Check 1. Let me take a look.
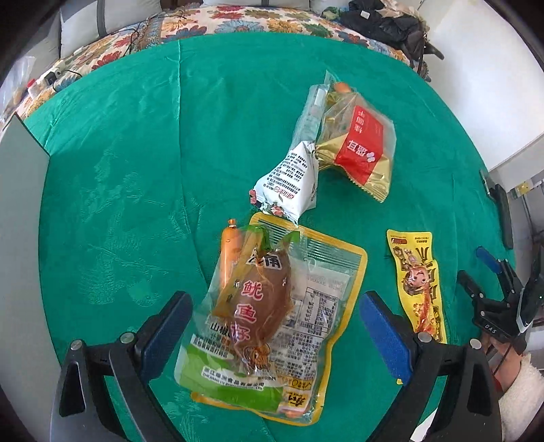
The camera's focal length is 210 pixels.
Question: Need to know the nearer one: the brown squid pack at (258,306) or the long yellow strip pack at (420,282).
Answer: The brown squid pack.

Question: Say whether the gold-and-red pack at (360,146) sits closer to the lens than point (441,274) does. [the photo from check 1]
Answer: Yes.

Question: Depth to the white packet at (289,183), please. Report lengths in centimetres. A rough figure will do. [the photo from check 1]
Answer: Around 14cm.

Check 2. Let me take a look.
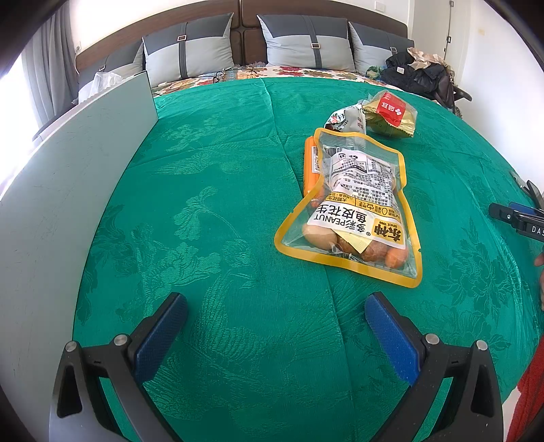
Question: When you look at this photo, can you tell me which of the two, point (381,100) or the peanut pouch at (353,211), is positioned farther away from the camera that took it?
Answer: Point (381,100).

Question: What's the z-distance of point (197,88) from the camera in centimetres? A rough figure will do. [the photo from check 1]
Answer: Around 20cm.

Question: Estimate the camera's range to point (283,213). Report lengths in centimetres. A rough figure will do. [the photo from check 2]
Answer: Around 15cm.

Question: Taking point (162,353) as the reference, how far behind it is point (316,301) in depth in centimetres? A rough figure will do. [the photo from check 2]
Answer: Around 4cm.

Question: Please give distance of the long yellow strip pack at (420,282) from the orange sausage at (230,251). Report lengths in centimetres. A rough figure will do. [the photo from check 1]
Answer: Around 19cm.

